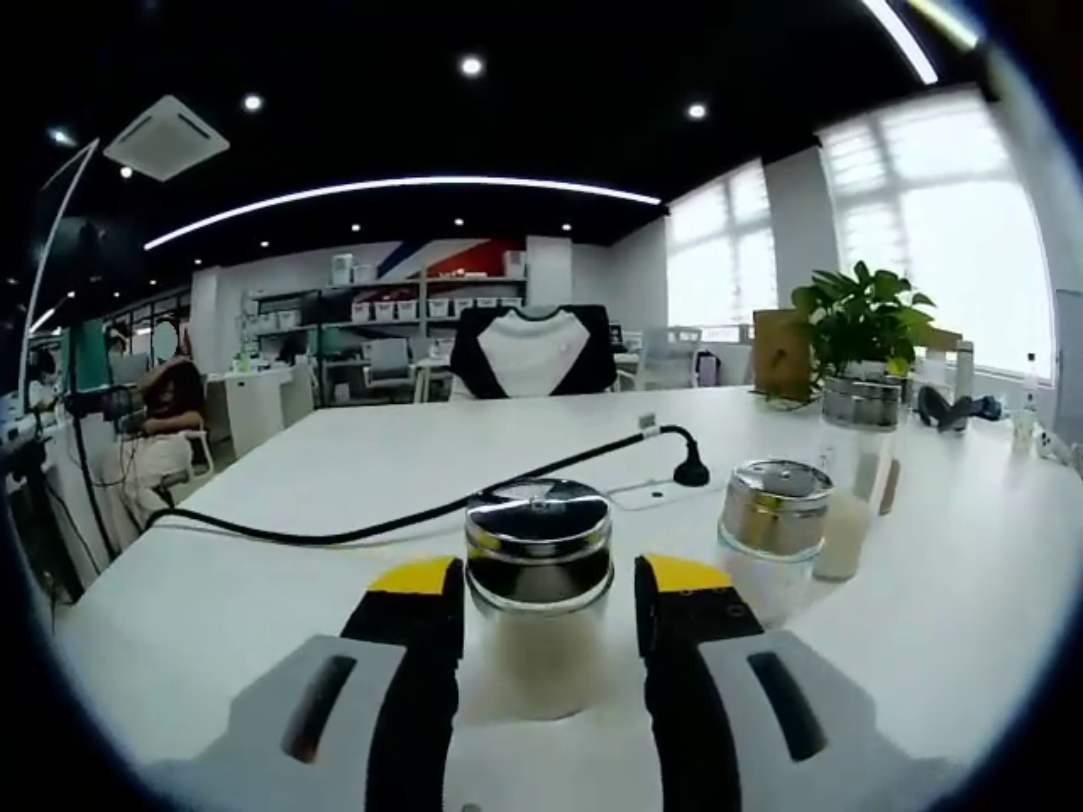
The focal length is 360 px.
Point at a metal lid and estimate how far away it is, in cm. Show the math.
Pixel: (532, 520)
Edge pixels: (466, 521), (610, 521)
Span in pixels = 610 - 466 = 144 px
True span: about 4.1 cm
Depth = focal length * true span / span in pixels = 360 * 4.1 / 144 = 10.2 cm
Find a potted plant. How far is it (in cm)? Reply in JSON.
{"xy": [843, 317], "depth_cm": 58.4}
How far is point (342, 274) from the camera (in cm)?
396.0
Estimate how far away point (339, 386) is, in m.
4.182
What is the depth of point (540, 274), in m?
4.805
